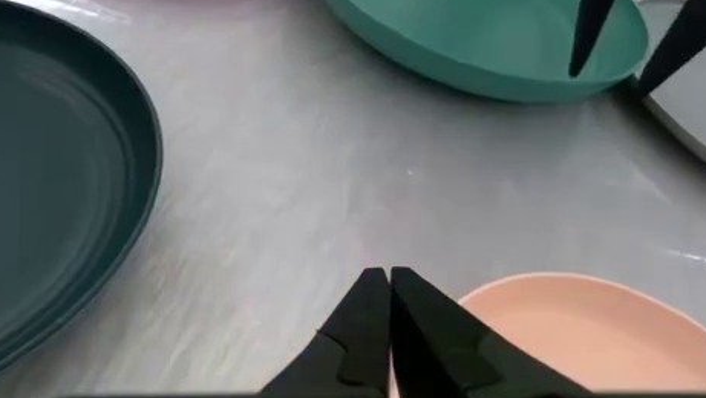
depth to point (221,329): 19cm
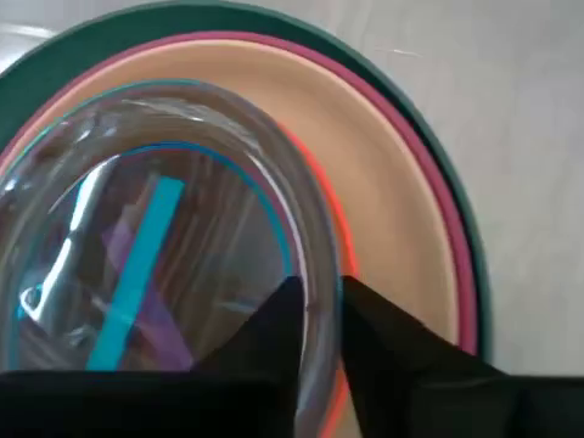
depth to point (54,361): 14cm
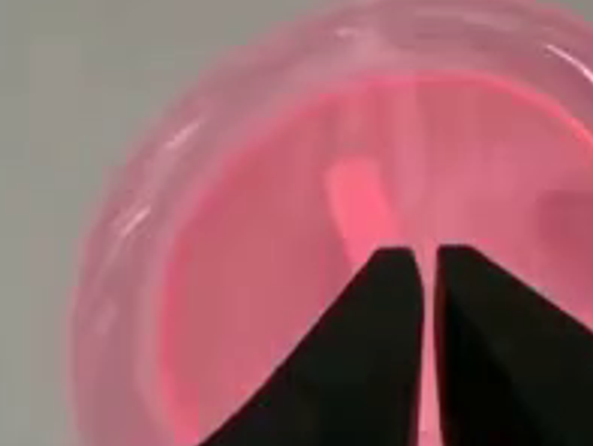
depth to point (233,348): 25cm
